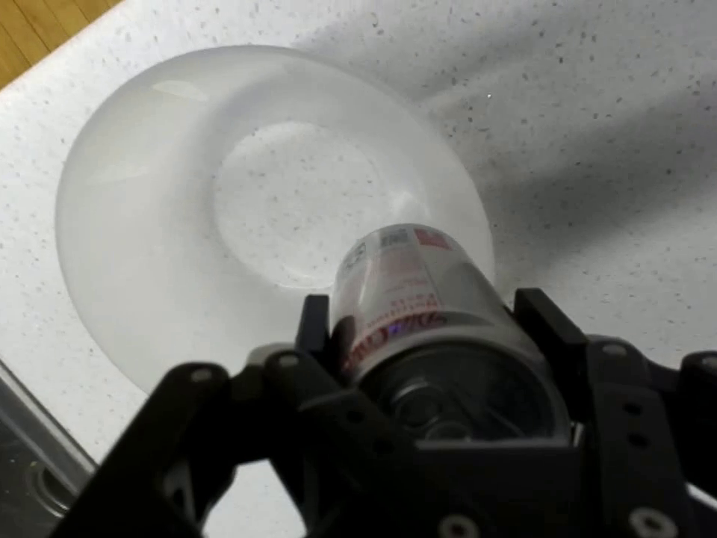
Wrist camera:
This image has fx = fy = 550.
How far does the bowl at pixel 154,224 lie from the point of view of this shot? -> 28 centimeters
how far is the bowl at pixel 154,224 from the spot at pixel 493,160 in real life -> 18 centimeters
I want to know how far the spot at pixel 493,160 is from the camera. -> 30 centimeters
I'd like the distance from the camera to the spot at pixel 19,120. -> 31 centimeters
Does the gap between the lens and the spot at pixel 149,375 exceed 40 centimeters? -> nope
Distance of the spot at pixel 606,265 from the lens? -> 33 centimeters
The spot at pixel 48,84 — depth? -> 29 centimeters
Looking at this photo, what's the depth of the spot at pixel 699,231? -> 31 centimeters
